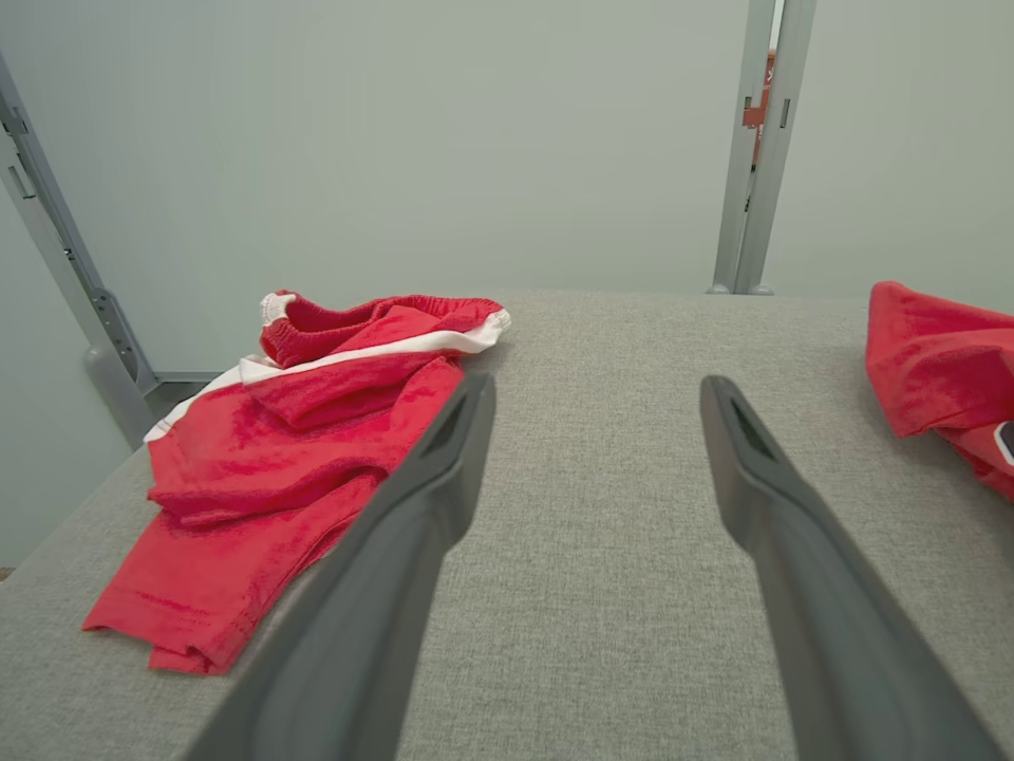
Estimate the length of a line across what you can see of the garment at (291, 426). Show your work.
Actual size ≈ 22.9 cm
Endpoints: (125, 632), (394, 299)
Size in the image = √((394 - 125)² + (632 - 299)²) = 428 px
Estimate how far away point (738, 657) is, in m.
0.19
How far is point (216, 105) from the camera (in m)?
0.66
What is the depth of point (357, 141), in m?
0.68
